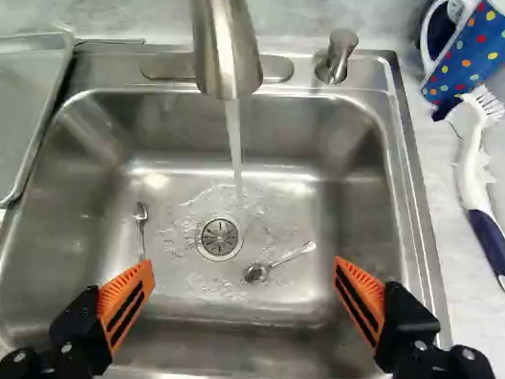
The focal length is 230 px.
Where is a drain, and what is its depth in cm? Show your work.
Location: (218, 242)
Endpoints: (219, 216), (219, 260)
Size in the image = 260 − 216 = 44 px
True size ≈ 9.7 cm
Depth = focal length × true size ÷ size in the image = 230 × 9.7 ÷ 44 = 50.7 cm
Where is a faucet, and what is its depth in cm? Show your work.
Location: (227, 57)
Endpoints: (194, 37), (253, 31)
Size in the image = √((253 − 194)² + (37 − 31)²) = 59 px
True size ≈ 4.1 cm
Depth = focal length × true size ÷ size in the image = 230 × 4.1 ÷ 59 = 16.0 cm
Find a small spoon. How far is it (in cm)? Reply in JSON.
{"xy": [258, 271], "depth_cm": 47.8}
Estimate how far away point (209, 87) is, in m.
0.162
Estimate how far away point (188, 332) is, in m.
0.411
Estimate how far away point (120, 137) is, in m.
0.454
